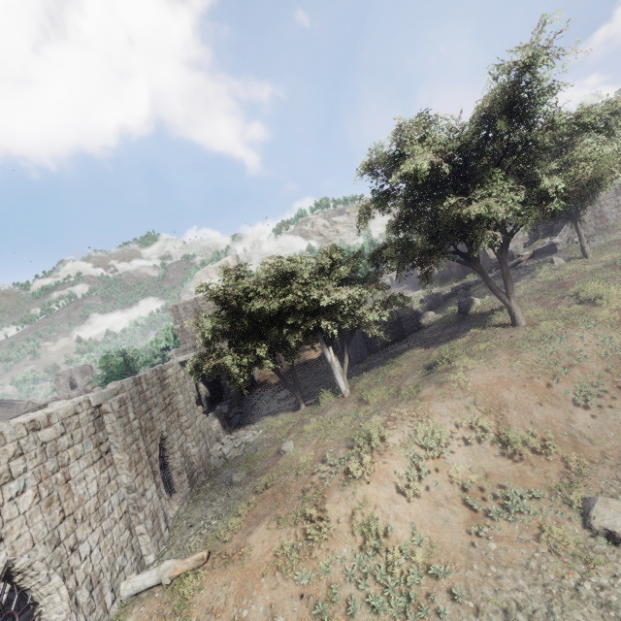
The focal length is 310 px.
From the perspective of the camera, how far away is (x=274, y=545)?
887cm

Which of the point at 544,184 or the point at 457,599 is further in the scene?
the point at 544,184

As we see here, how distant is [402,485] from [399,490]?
0.24 m

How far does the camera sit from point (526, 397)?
1168cm

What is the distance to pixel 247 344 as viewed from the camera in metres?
17.8

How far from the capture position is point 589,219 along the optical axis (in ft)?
91.2

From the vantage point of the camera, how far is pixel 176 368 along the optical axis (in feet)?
55.6

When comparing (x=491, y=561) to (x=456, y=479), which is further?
(x=456, y=479)

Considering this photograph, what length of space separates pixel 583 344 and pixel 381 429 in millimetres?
8785

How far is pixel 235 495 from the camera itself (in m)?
12.5

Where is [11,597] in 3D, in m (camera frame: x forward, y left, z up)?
(10.88, 10.49, -10.05)

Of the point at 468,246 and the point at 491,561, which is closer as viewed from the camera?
the point at 491,561

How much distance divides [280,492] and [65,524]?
617 cm

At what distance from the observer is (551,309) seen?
639 inches

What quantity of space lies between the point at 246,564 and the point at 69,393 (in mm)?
18662

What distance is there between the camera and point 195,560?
29.7 feet

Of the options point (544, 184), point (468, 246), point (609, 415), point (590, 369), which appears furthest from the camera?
point (468, 246)

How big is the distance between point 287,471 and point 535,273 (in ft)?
74.6

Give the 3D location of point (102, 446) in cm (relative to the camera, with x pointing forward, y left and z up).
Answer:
(1037, 695, -455)

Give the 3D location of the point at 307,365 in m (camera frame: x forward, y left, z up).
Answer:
(32.06, 0.35, -5.66)

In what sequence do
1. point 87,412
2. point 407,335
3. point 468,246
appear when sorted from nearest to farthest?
point 87,412
point 468,246
point 407,335

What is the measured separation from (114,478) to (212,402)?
21022mm

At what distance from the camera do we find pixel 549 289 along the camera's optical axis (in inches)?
739
